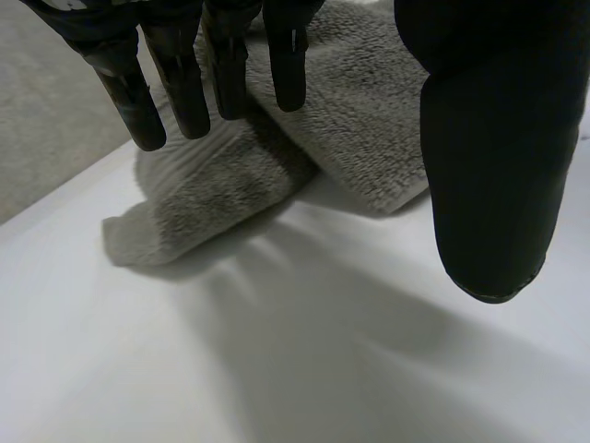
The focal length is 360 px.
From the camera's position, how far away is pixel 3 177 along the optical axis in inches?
22.74

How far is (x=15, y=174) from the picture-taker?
0.585m

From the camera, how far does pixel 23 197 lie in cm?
59.8

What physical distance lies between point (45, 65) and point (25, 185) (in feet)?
0.643

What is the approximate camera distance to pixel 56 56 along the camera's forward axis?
0.581 meters

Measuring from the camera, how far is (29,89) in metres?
0.571

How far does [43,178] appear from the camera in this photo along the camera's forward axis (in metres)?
0.610

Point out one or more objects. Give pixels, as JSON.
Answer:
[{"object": "towel", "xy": [212, 193]}]

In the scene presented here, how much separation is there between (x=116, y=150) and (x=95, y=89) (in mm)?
109

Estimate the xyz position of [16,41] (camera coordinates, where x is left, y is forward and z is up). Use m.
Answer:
(0.427, 0.548, 0.280)

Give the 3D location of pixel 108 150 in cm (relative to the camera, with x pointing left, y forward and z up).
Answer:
(34.1, 65.5, 13.4)

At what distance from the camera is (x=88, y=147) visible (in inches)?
25.12

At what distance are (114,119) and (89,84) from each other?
0.067 m

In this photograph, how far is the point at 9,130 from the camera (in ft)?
1.865

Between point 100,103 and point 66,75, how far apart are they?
0.063 m
